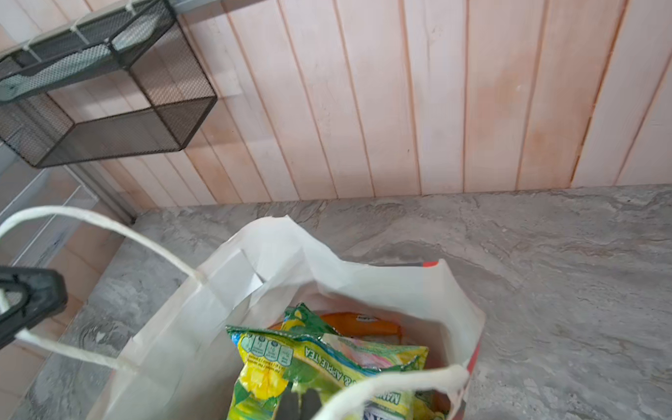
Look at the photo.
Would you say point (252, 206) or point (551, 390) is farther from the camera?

Point (252, 206), I'd say.

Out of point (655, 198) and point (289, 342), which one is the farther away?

Point (655, 198) is the more distant one.

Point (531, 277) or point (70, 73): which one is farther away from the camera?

Point (531, 277) is the more distant one.

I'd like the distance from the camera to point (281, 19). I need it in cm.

The camera is 42.2 cm from point (281, 19).

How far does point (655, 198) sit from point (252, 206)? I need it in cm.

I'd say 62.2 cm.

